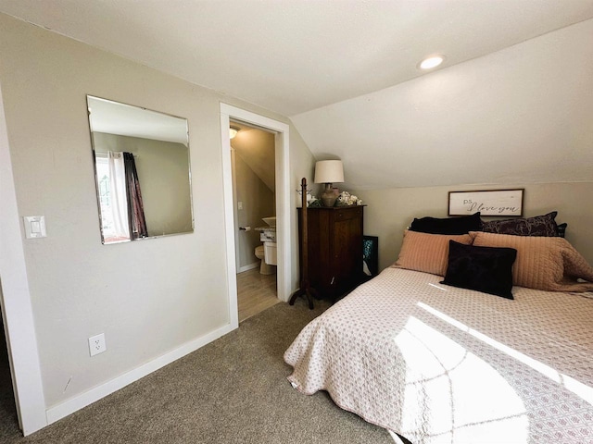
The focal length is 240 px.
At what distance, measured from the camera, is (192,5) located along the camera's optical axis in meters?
1.11

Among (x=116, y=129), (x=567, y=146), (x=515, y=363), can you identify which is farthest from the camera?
(x=567, y=146)

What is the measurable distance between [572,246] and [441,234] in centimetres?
89

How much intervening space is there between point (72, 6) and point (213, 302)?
203 centimetres

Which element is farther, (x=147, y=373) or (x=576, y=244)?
(x=576, y=244)

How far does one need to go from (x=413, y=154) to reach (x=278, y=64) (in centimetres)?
166

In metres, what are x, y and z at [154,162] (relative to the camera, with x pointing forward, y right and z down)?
(1.69, -1.02, -0.43)

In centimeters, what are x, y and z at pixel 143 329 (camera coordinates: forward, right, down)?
(168, -109, 77)

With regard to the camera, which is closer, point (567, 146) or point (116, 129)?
point (116, 129)

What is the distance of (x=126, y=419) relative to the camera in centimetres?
134

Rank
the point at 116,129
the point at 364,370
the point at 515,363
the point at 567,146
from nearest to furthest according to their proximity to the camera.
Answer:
1. the point at 515,363
2. the point at 364,370
3. the point at 116,129
4. the point at 567,146

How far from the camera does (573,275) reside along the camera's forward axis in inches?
67.7

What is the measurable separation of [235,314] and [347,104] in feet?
7.56

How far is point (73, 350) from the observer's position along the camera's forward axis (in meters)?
1.40

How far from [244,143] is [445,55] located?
2737mm

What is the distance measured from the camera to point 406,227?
2.93 meters

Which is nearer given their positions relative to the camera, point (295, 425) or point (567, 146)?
point (295, 425)

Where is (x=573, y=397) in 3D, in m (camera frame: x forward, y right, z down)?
(0.86, 1.01, 0.64)

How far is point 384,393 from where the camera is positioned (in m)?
1.18

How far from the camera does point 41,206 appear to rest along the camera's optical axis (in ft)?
4.17

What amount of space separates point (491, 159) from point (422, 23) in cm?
156

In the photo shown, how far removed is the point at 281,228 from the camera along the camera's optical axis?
276 centimetres

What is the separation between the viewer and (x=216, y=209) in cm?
206
